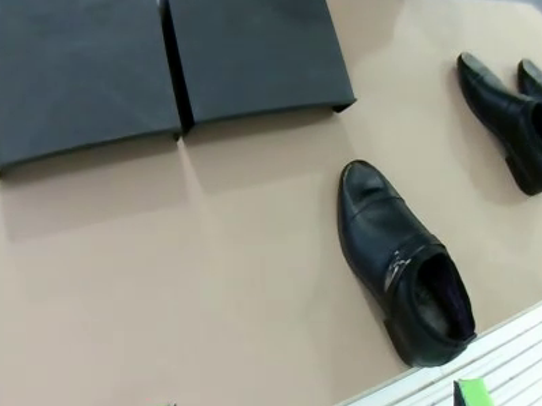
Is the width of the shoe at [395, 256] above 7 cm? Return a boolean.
true
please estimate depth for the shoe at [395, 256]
About 541 mm.
